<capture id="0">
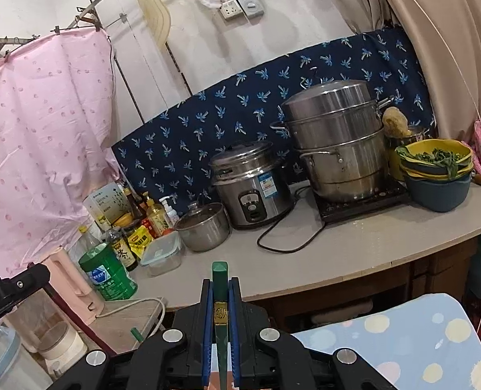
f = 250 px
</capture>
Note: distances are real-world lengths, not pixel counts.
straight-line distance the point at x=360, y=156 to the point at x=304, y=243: 27.4 cm.
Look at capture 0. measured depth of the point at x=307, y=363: 5.7 cm.
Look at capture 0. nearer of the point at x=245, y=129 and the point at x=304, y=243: The point at x=304, y=243.
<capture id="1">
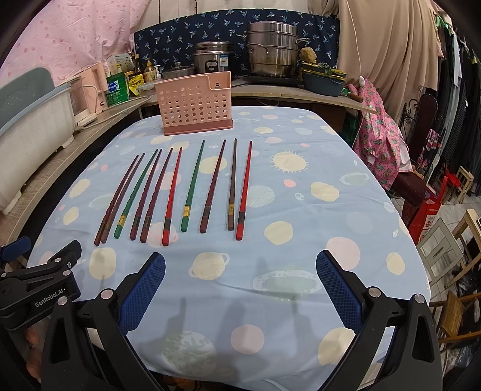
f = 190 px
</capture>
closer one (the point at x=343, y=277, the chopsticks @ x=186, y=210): The point at x=343, y=277.
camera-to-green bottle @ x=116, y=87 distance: 60.5 cm.
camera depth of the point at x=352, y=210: 23.5 cm.
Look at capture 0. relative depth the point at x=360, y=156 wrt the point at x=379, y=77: -20.1 cm.
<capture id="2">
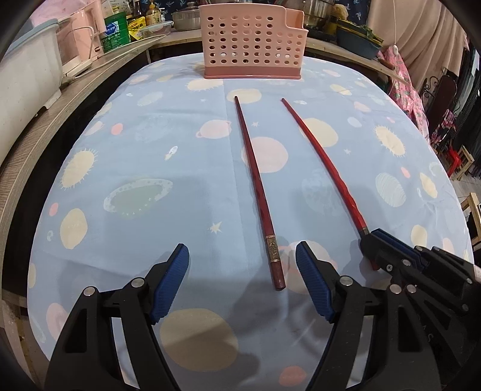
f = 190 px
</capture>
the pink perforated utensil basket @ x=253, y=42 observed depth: 22.6 cm.
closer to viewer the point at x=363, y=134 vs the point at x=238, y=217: The point at x=238, y=217.
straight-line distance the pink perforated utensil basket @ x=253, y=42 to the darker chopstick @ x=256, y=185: 25.4 cm.
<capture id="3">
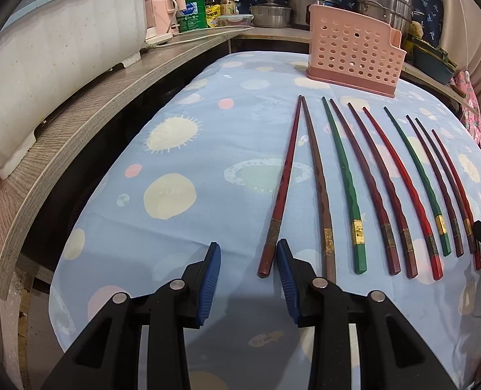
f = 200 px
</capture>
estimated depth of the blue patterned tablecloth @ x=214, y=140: 19.5 cm.
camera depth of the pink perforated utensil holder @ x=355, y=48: 22.2 cm.
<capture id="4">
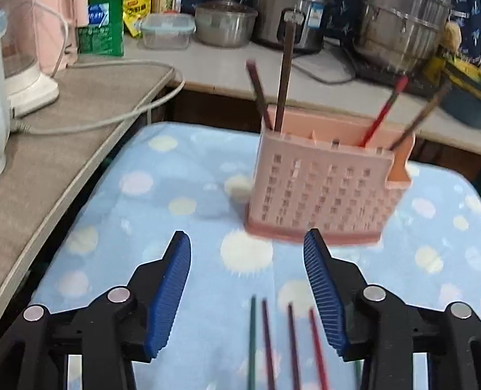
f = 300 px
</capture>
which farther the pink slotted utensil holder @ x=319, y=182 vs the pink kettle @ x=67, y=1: The pink kettle.
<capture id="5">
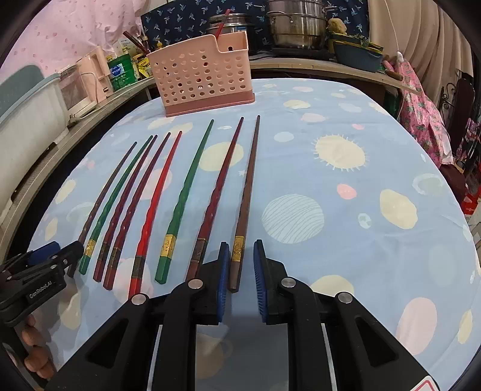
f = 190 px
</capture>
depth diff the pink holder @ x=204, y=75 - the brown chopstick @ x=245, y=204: 11.4 cm.
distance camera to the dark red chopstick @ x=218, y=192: 16.7 cm.
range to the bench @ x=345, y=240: 11.9 cm.
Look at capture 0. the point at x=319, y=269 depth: 51.5 cm.
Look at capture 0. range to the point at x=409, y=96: 72.4 cm.
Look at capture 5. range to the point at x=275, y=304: 6.5 cm.
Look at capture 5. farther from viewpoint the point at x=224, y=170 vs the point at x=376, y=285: The point at x=224, y=170.
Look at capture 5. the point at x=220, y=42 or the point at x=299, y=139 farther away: The point at x=220, y=42.
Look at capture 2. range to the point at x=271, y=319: 10.3 cm.
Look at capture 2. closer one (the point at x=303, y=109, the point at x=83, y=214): The point at x=83, y=214.
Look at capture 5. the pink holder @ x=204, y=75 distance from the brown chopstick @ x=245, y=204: 26.0 cm.
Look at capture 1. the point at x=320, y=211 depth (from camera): 23.7 cm.
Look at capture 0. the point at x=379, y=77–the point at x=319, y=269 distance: 79.2 cm.
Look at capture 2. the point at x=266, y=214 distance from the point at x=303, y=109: 17.2 cm.
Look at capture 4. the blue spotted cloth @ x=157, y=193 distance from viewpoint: 39.9 cm.
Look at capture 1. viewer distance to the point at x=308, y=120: 49.7 cm.
